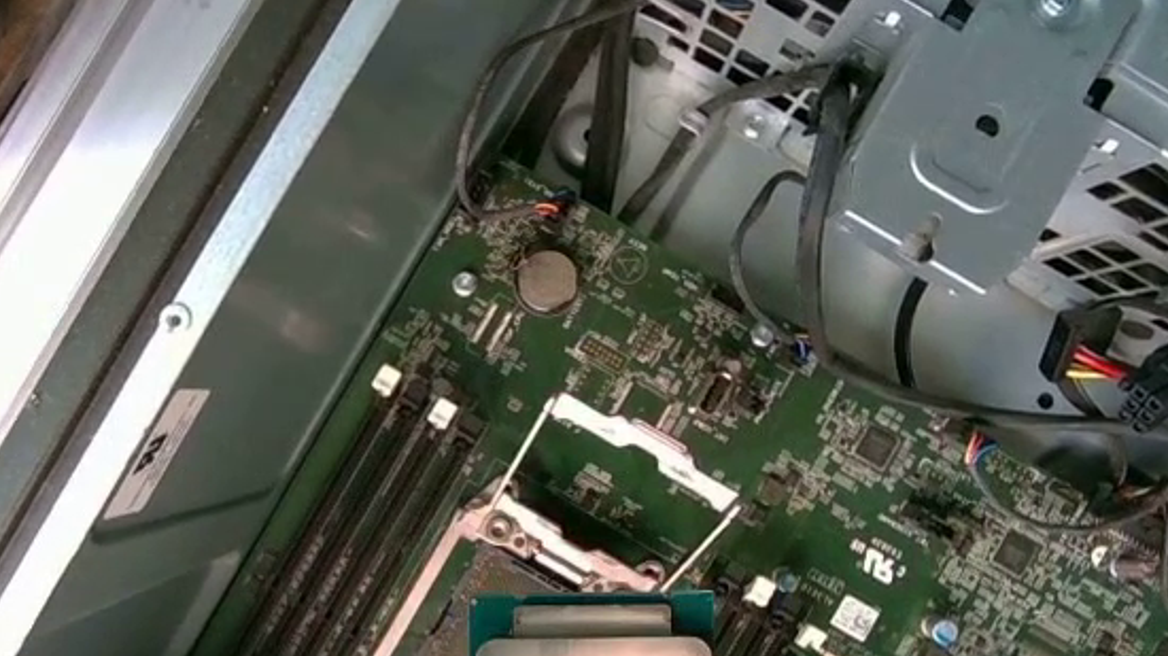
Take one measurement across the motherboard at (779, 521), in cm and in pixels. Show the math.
Physical size: about 28.4 cm
Endpoints: (284, 499), (1135, 537)
Apparent size = sqrt((1135 - 284)^2 + (537 - 499)^2) = 852 px
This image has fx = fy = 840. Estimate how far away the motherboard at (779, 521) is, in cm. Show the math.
Depth = focal length * physical size / apparent size = 840 * 28.4 / 852 = 28.0 cm
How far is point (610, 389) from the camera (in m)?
0.281
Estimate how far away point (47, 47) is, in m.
0.305
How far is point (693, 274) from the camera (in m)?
0.281
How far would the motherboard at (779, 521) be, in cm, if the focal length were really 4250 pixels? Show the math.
Depth = focal length * physical size / apparent size = 4250 * 28.4 / 852 = 141.7 cm
